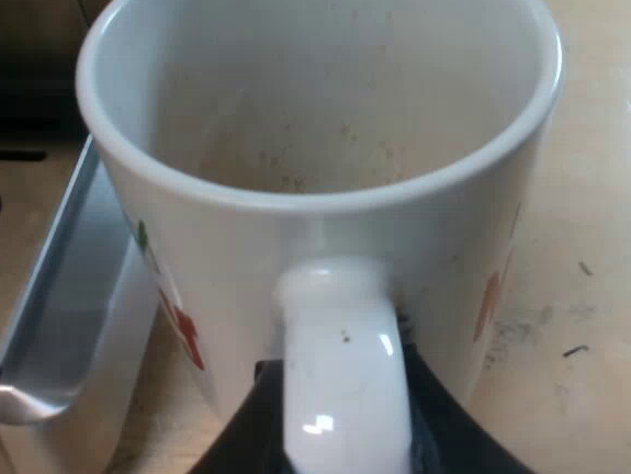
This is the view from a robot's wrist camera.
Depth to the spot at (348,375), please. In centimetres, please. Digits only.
8.9
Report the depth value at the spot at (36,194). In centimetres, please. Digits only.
22.8
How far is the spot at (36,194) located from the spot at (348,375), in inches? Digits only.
6.8
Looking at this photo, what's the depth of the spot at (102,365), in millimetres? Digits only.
204
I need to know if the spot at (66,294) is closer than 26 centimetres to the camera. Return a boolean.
True
